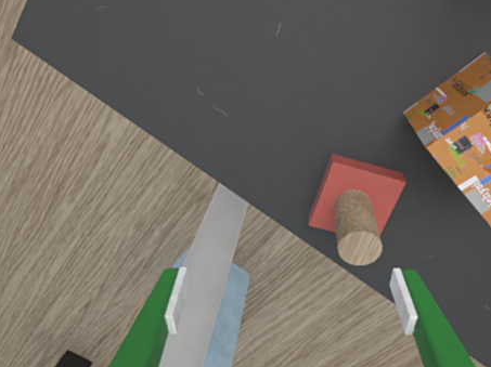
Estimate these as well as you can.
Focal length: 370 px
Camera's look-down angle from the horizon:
58°
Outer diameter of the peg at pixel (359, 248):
3.4 cm
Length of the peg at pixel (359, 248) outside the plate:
6.1 cm
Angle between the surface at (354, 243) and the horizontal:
0°
